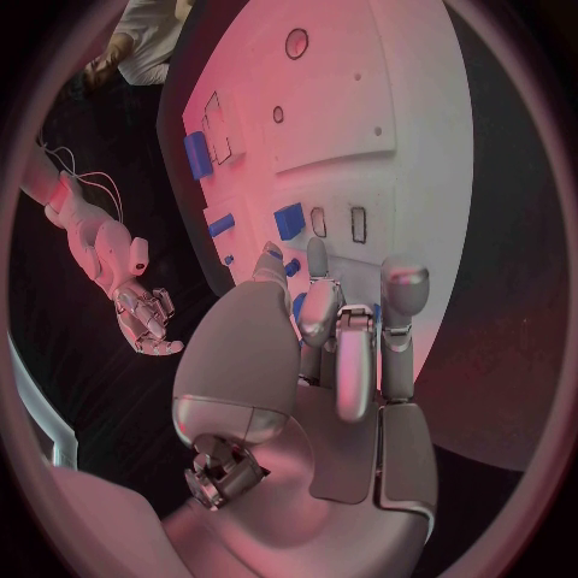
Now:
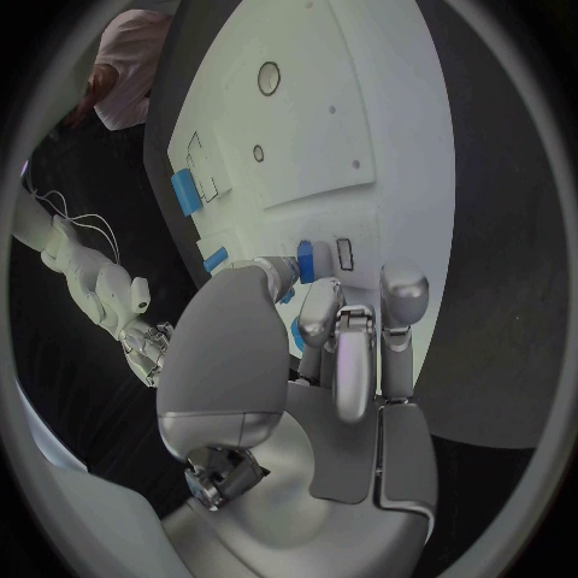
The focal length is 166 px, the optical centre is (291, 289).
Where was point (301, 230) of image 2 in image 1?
[315, 197]
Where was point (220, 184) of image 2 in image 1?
[235, 146]
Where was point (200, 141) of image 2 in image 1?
[219, 102]
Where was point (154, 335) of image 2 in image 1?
[148, 299]
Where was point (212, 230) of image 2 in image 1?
[220, 196]
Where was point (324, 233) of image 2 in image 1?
[339, 200]
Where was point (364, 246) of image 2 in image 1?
[379, 217]
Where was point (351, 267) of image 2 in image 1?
[363, 240]
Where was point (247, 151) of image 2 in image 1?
[267, 111]
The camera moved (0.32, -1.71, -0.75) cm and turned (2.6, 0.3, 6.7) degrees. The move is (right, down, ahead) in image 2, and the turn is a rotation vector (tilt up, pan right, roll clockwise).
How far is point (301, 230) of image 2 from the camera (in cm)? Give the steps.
Match in image 1: (315, 197)
Lens distortion: too large to triangulate
Depth ≈ 13.9 cm
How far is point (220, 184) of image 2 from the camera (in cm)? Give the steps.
Match in image 1: (235, 146)
Lens distortion: too large to triangulate
Depth ≈ 16.2 cm
